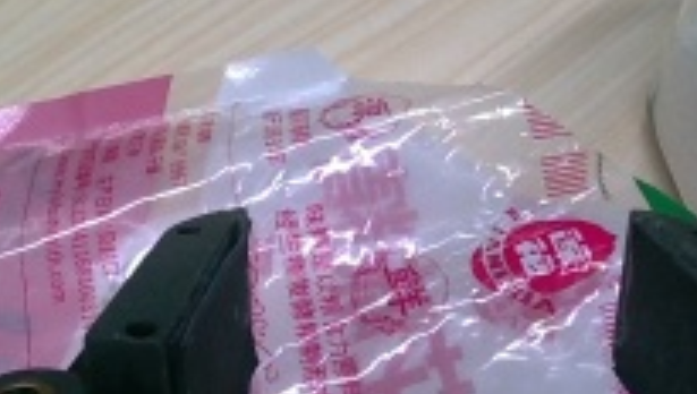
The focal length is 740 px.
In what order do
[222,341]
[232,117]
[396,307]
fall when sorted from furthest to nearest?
[232,117] > [396,307] > [222,341]

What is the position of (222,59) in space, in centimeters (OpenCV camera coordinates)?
(-3.7, -4.1, 22.9)

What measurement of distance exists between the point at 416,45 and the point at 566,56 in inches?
1.75

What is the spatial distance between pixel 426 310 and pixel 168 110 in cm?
8.3

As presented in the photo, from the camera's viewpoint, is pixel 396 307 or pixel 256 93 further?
pixel 256 93

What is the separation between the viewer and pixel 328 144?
160 millimetres

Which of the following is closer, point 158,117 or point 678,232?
point 678,232

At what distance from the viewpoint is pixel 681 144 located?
0.18 metres

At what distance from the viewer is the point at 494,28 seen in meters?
0.23

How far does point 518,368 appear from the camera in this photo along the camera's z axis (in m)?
0.14

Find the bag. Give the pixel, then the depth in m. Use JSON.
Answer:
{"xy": [385, 371], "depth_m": 0.141}

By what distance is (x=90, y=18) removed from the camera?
24.4 cm

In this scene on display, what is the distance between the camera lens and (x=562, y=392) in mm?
134

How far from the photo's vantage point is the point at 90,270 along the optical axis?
151 mm

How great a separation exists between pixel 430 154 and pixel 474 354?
0.04 m

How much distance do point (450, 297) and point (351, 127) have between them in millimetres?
43

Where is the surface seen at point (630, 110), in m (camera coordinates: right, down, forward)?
(0.080, -0.024, 0.206)

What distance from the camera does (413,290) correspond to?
150 millimetres
